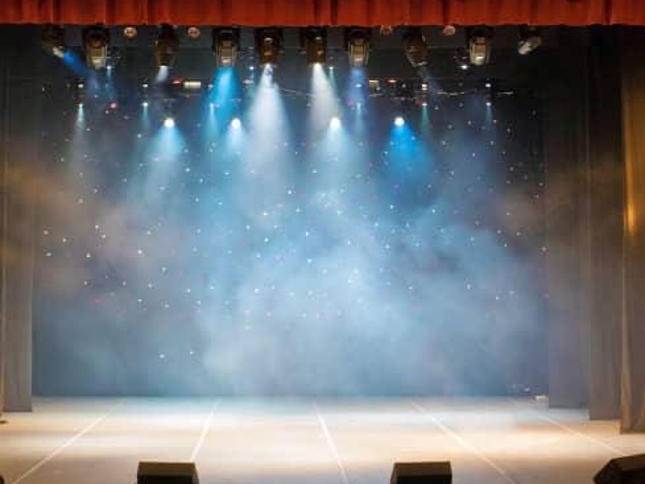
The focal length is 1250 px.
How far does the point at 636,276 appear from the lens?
11.4 m

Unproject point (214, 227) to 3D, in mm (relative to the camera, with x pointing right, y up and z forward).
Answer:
(-1271, 170, 14723)

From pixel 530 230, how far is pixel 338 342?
263cm

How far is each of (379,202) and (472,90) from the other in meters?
1.71

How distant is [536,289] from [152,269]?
452 cm

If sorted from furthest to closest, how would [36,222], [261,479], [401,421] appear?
1. [36,222]
2. [401,421]
3. [261,479]

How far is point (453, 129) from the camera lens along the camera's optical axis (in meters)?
14.9

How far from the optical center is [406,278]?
14824 millimetres

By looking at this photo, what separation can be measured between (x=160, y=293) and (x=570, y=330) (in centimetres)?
476

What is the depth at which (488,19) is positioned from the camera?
9.68 metres

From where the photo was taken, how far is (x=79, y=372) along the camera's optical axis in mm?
14724

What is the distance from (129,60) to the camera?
14.2m

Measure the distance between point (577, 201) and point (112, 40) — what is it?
16.8 ft

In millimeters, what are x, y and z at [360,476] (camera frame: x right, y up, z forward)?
(258, -1588, 8488)

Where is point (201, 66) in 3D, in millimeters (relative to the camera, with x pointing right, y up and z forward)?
(-1382, 1997, 14263)

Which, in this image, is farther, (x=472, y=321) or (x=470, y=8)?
(x=472, y=321)

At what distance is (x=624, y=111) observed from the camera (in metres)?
11.2

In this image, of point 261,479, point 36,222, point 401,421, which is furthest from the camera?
point 36,222

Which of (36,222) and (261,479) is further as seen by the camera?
(36,222)

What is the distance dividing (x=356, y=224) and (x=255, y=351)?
191 cm

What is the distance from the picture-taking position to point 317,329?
48.7 ft

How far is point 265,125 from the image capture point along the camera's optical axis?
14.7 m

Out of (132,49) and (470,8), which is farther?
(132,49)
